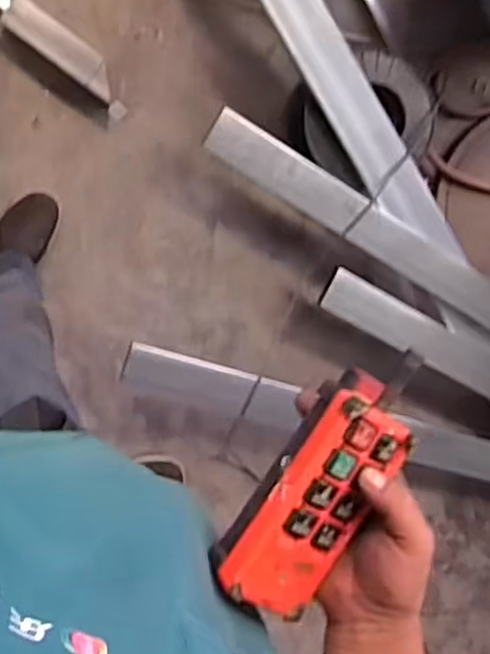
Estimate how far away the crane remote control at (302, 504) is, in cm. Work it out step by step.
Opposite edges: (412, 356), (236, 605)
Physical size across the line of sight ≈ 21.7 cm
Size in pixels = sqrt((412 - 236)^2 + (605 - 356)^2) = 305 px
Focal length ≈ 720 px
Depth = focal length * physical size / size in pixels = 720 * 21.7 / 305 = 51.2 cm
